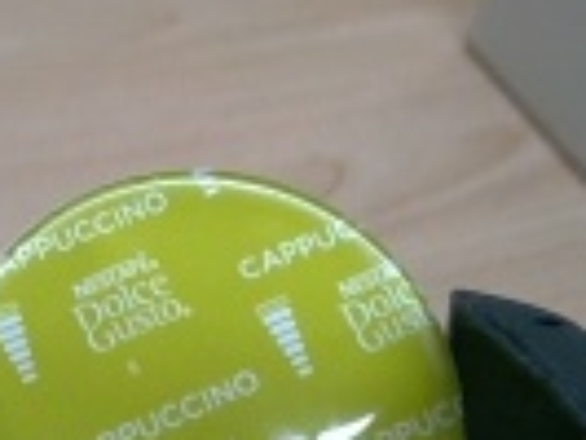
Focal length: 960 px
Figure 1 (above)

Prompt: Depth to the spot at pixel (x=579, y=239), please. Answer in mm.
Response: about 230 millimeters

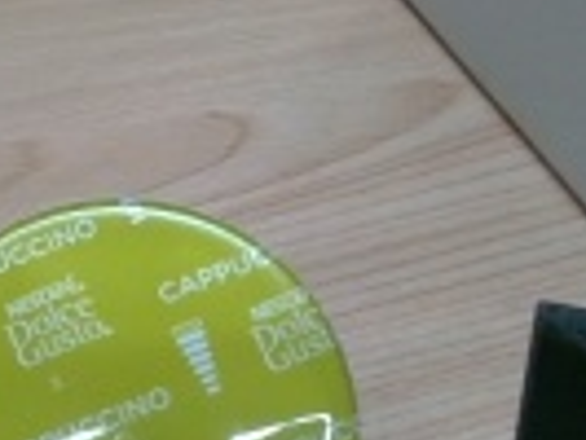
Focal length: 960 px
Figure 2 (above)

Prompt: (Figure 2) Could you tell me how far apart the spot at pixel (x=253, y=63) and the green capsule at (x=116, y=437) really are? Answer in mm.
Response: about 123 millimeters

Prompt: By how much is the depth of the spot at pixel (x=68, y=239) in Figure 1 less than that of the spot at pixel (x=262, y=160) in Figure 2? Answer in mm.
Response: 97 millimeters

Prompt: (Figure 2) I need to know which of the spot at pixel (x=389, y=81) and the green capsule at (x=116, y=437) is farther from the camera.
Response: the spot at pixel (x=389, y=81)

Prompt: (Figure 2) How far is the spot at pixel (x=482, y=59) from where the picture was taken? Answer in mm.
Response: about 218 millimeters

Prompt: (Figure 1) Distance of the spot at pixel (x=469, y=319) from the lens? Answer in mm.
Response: about 97 millimeters

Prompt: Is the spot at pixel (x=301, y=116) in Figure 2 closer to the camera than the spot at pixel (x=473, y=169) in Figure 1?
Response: yep

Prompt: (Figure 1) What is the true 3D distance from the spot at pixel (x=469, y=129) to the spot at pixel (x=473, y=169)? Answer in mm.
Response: about 14 millimeters

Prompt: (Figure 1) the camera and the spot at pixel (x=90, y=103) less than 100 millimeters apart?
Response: nope

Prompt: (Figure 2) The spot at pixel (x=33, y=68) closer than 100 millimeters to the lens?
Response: nope

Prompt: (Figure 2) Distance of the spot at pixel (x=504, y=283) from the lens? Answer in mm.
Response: about 182 millimeters

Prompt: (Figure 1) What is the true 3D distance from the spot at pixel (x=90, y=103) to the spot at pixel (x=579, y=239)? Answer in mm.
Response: about 115 millimeters

